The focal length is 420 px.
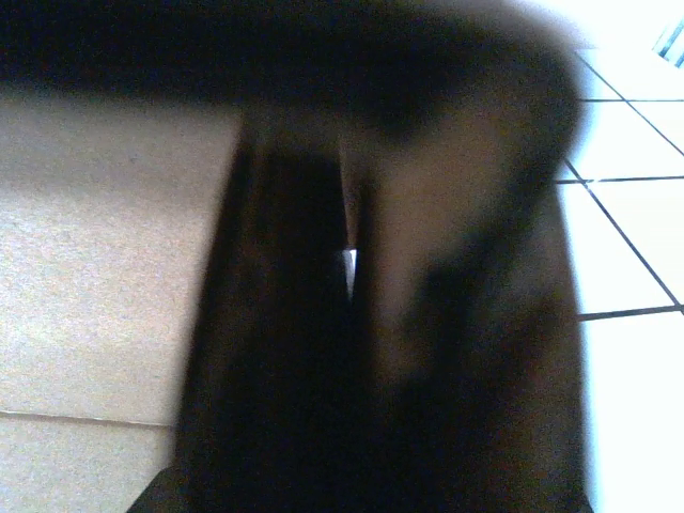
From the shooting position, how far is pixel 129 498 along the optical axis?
0.141 meters

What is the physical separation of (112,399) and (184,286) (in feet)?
0.185

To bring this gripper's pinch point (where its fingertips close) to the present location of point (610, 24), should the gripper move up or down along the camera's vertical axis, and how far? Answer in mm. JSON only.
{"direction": "up", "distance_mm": 290}

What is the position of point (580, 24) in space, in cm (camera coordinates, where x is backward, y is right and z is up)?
(-44.7, 25.6, 25.4)

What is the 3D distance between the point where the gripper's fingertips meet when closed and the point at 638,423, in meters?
0.149

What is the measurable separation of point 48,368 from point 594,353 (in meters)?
0.236

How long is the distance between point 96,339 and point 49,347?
1.8 centimetres

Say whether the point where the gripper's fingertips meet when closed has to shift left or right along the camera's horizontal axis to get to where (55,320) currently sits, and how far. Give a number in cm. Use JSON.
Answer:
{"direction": "left", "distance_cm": 12.6}

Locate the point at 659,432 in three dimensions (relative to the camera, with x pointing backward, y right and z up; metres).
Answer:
(-0.172, 0.131, -0.070)

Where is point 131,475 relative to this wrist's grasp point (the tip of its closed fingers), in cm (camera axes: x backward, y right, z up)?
(-5.2, -7.5, -4.0)

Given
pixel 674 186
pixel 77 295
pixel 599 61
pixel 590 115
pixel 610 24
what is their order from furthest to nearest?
pixel 610 24
pixel 599 61
pixel 590 115
pixel 674 186
pixel 77 295

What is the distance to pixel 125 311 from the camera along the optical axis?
186 mm

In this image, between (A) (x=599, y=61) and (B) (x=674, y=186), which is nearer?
(B) (x=674, y=186)

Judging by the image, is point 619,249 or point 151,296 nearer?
point 151,296

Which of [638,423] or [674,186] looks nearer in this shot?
[638,423]

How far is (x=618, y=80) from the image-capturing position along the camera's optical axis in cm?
38.0

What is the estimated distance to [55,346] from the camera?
17.3 cm

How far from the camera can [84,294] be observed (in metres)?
0.190

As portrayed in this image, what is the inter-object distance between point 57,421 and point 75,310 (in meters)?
0.049

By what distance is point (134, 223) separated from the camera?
220 mm

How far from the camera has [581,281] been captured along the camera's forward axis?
22.1 cm

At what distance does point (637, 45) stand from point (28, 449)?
0.606m

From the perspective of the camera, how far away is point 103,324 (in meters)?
0.181

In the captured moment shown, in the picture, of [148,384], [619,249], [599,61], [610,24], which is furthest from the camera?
[610,24]

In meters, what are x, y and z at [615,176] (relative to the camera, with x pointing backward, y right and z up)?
(-0.284, 0.186, 0.057)

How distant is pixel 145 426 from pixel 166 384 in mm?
17

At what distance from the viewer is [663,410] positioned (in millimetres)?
178
